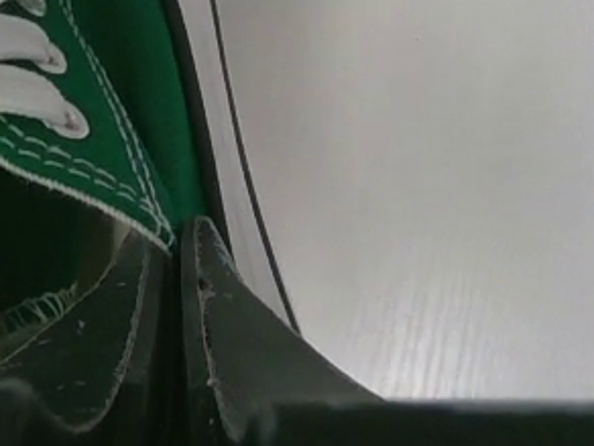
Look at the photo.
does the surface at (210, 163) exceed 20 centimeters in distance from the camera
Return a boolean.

False

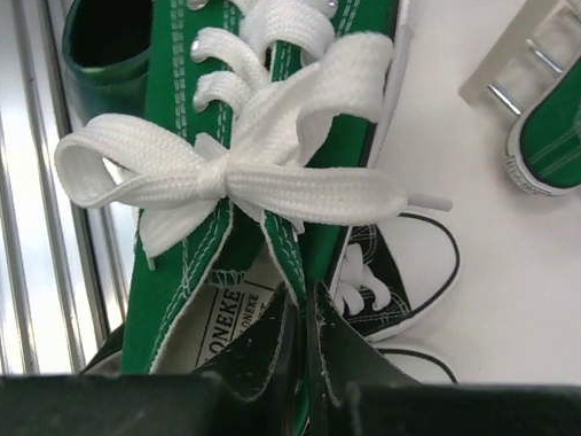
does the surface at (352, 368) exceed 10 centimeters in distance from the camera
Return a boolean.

False

